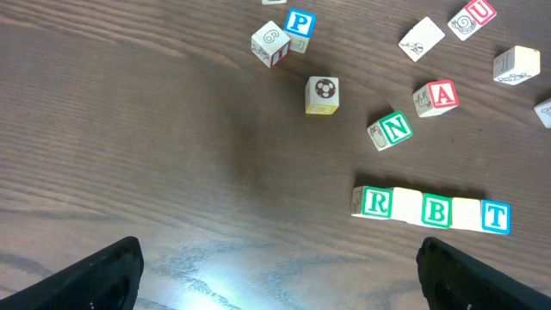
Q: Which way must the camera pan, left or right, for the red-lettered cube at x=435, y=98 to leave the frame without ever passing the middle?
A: Left
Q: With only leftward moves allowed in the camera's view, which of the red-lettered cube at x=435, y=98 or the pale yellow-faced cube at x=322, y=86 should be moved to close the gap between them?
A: The red-lettered cube
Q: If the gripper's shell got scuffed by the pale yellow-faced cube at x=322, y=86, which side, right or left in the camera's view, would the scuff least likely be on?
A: Left
